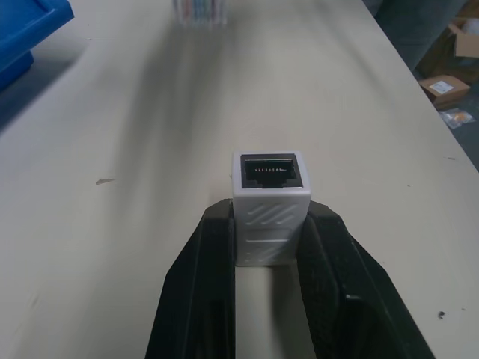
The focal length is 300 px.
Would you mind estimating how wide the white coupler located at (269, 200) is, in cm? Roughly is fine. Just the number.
2

